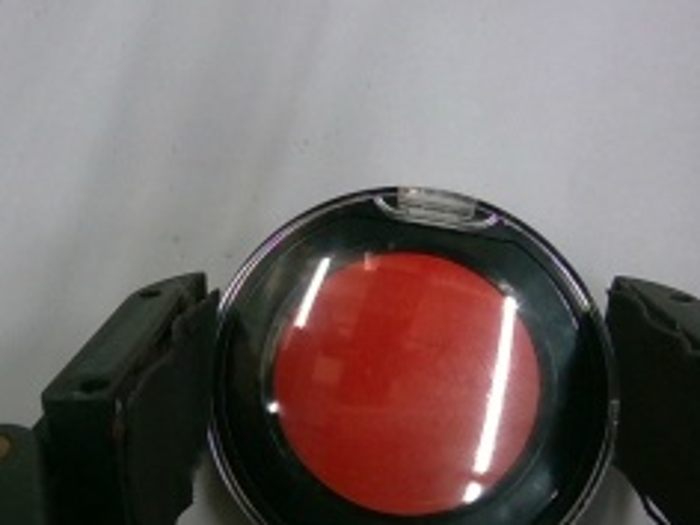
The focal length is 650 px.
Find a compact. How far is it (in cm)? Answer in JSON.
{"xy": [419, 390], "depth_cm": 8.5}
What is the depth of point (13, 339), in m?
0.106
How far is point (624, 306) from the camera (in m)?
0.086
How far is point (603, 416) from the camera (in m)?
0.084
